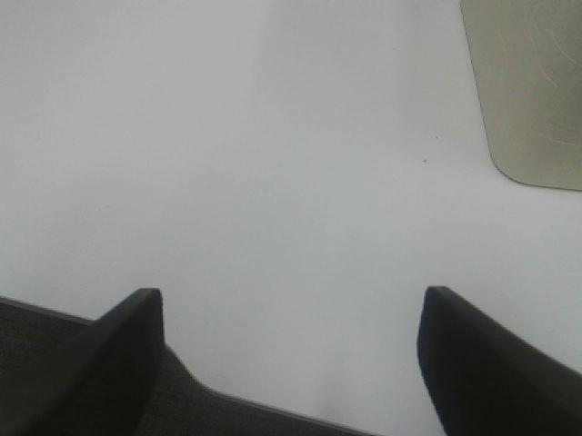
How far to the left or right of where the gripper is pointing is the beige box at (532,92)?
Right: 7.6 inches
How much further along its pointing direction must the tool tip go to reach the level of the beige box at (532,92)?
10.2 inches
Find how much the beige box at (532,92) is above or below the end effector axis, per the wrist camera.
Up: 1.0 inches
